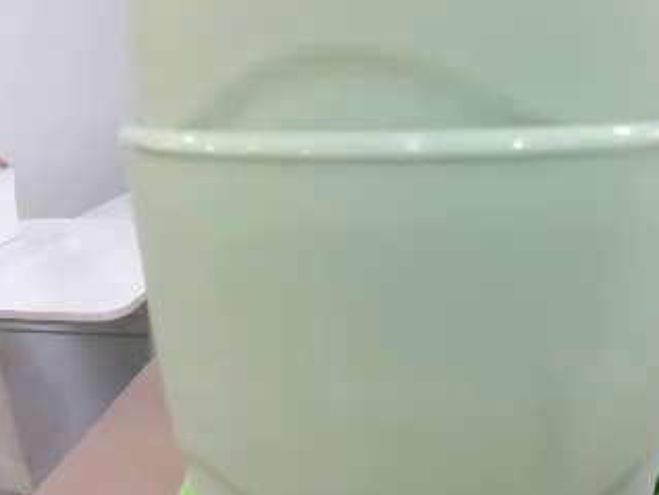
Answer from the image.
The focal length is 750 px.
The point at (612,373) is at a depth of 7 centimeters.
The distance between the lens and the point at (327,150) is 6 centimeters.
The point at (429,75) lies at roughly 6 centimeters from the camera.
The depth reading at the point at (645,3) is 6 centimeters.
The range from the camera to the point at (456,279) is 7 centimeters.
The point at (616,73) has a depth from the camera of 6 centimeters.
